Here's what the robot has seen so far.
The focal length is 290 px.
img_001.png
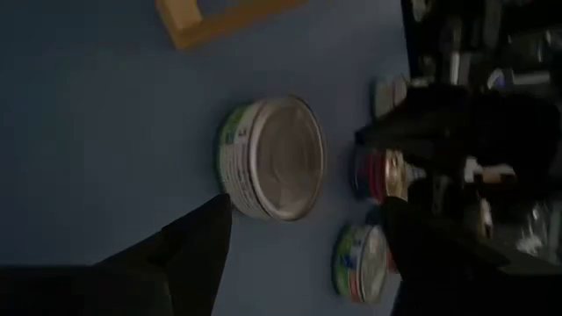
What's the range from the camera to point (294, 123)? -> Approximately 19.7 centimetres
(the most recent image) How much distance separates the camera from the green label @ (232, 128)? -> Approximately 18.3 centimetres
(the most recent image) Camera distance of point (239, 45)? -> Approximately 20.8 centimetres
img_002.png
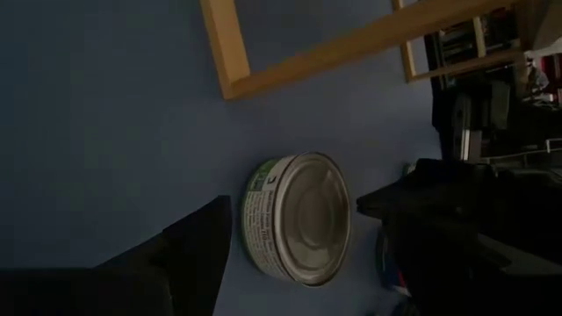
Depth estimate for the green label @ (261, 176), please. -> Approximately 18.5 centimetres
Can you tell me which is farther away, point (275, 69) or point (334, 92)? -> Point (334, 92)
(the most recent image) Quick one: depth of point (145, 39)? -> Approximately 15.1 centimetres
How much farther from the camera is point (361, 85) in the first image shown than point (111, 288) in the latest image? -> 34.5 centimetres
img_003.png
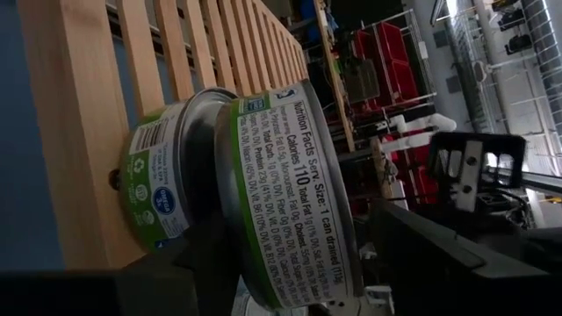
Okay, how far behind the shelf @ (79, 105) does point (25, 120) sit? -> Approximately 13.4 centimetres
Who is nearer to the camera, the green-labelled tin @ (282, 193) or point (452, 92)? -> The green-labelled tin @ (282, 193)
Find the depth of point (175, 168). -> Approximately 10.0 centimetres
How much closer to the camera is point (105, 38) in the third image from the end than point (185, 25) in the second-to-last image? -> 3.2 centimetres
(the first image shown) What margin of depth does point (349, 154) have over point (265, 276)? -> Approximately 12.3 centimetres
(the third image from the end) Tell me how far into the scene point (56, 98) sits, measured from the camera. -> Approximately 12.2 centimetres
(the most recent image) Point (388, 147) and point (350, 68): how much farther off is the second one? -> Approximately 58.4 centimetres
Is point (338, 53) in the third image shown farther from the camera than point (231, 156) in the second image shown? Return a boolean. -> True
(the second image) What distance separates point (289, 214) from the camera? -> Approximately 17.2 centimetres
